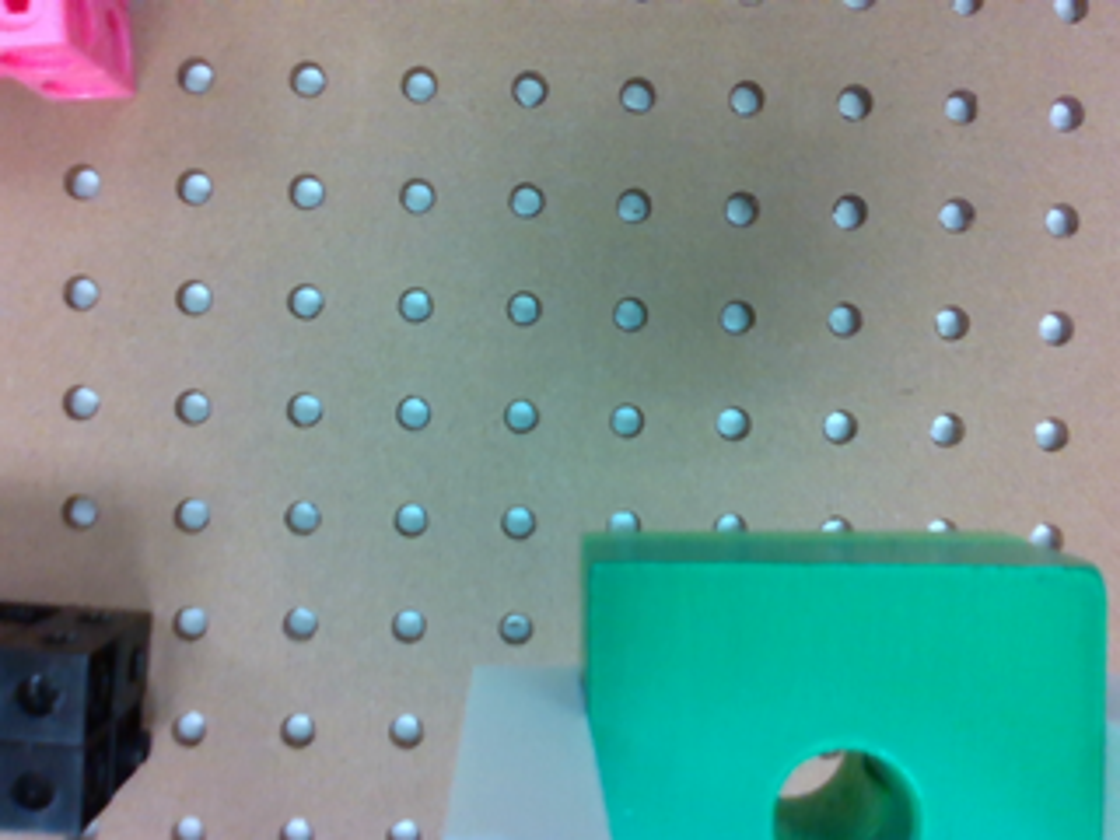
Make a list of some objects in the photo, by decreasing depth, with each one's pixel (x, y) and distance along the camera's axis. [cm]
black plastic cube: [71, 680]; 21.5 cm
pink plastic cube: [68, 50]; 21.3 cm

